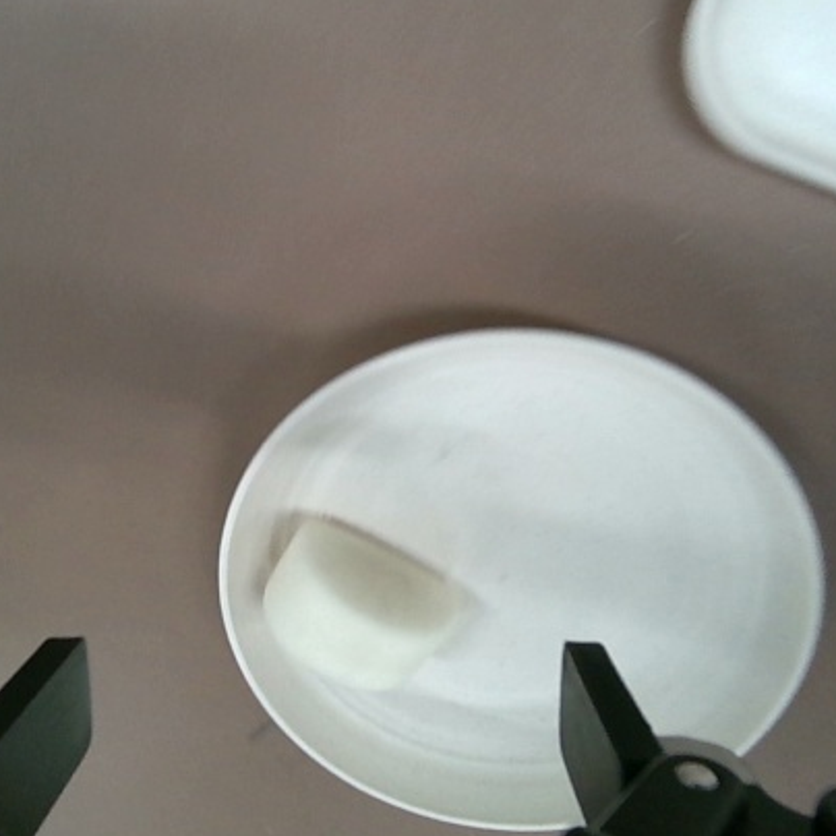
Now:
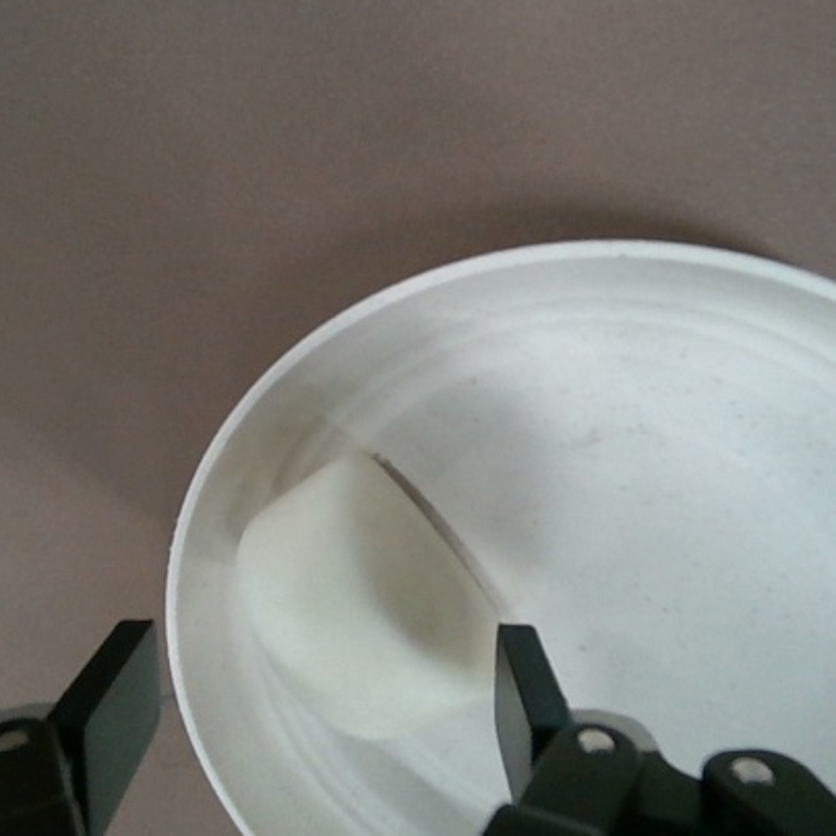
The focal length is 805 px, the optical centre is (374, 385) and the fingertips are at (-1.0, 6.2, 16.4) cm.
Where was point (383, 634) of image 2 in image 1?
[364, 626]
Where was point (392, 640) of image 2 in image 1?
[370, 628]
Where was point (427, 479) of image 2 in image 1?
[361, 515]
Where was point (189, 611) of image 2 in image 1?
[252, 659]
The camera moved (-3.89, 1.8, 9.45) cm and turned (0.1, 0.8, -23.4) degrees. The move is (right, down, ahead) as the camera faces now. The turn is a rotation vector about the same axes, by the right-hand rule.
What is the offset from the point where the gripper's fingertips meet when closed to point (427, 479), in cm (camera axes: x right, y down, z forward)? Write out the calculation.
Same point in image 1: (361, 515)
Lens distortion: small
Corrected for the turn = (361, 515) rotated by (-0.1, -0.8, 23.4) degrees = (299, 498)
Disparity in x = 299 - 427 = -128 px
Pixels from centre = 299 - 374 = -75 px
Depth = (focal length * move right - pixels from centre * move ahead) / disparity = (805 * (-3.89) - (-75) * 9.45) / (-128) = (-3131.45 - (-708.75)) / (-128) = -2422.7 / (-128) = 18.9 cm
Right of the camera = (x - centre x) * depth / focal length = (427 - 374) * 18.9 / 805 = 1.2 cm
Down from the camera = (y - centre y) * depth / focal length = (479 - 385) * 18.9 / 805 = 2.2 cm
Offset = (right, down, depth) - fingertips = (1.2, 2.2, 18.9) - (-1.0, 6.2, 16.4) = (2.2, -4.0, 2.5) cm
Between the fingers? no
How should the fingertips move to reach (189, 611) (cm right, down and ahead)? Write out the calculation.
Same point in image 1: (252, 659)
Lens distortion: small
Corrected for the turn = (252, 659) rotated by (-0.1, -0.8, 23.4) degrees = (141, 588)
Disparity in x = 141 - 189 = -48 px
Pixels from centre = 141 - 374 = -233 px
Depth = (focal length * move right - pixels from centre * move ahead) / disparity = (805 * (-3.89) - (-233) * 9.45) / (-48) = (-3131.45 - (-2201.85)) / (-48) = -929.6 / (-48) = 19.4 cm
Right of the camera = (x - centre x) * depth / focal length = (189 - 374) * 19.4 / 805 = -4.5 cm
Down from the camera = (y - centre y) * depth / focal length = (611 - 385) * 19.4 / 805 = 5.4 cm
Offset = (right, down, depth) - fingertips = (-4.5, 5.4, 19.4) - (-1.0, 6.2, 16.4) = (-3.5, -0.8, 3.0) cm
Between the fingers? no
